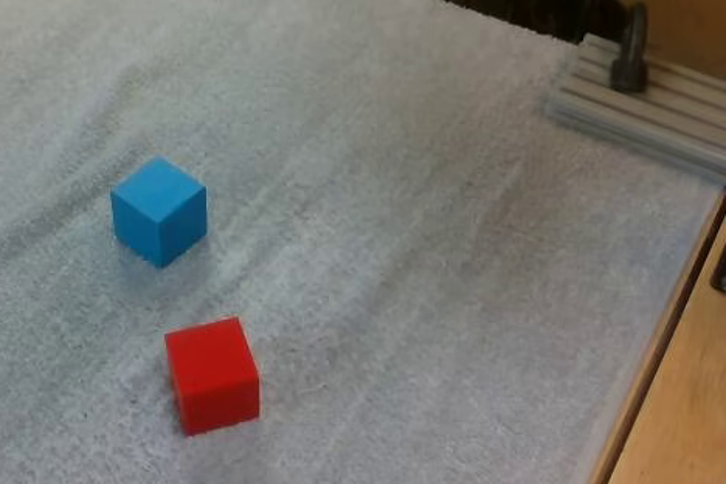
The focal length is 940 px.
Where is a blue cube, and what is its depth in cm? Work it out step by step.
Pixel: (159, 205)
Endpoints: (127, 178), (193, 244)
Apparent span = √((193 - 127)² + (244 - 178)²) = 93 px
Real span ≈ 5.4 cm
Distance from the camera = focal length × real span / apparent span = 940 × 5.4 / 93 = 54.6 cm
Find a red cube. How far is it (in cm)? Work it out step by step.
Pixel: (214, 371)
Endpoints: (203, 326), (226, 426)
Apparent span = √((226 - 203)² + (426 - 326)²) = 103 px
Real span ≈ 5.1 cm
Distance from the camera = focal length × real span / apparent span = 940 × 5.1 / 103 = 46.5 cm
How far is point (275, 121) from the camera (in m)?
0.625
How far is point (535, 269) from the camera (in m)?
0.541
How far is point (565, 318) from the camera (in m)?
0.517
